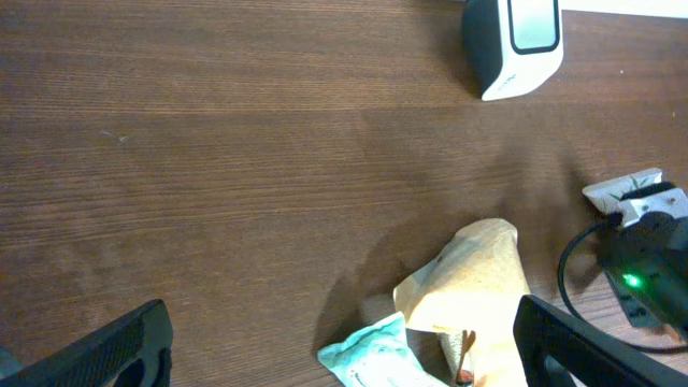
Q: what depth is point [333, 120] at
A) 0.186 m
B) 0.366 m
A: B
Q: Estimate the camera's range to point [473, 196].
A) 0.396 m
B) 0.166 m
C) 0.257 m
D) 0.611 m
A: A
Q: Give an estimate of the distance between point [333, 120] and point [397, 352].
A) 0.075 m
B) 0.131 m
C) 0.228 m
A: C
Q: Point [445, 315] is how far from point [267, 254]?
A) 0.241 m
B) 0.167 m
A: B
